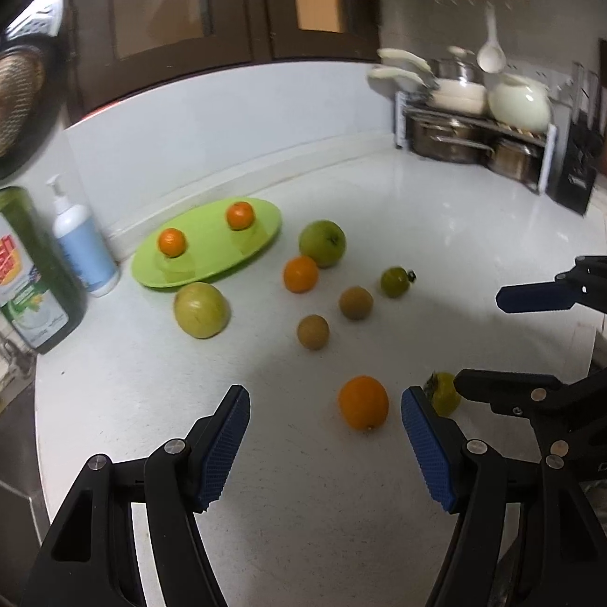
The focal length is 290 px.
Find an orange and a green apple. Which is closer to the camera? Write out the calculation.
Orange: at (363, 399), depth ~ 16.9 cm
Green apple: at (322, 241), depth ~ 28.0 cm
Comparison: 16.9 < 28.0
Answer: orange
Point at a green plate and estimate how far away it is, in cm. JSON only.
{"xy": [215, 249], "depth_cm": 35.3}
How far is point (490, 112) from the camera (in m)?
0.464
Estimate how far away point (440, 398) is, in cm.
16.8
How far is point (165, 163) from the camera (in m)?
0.364
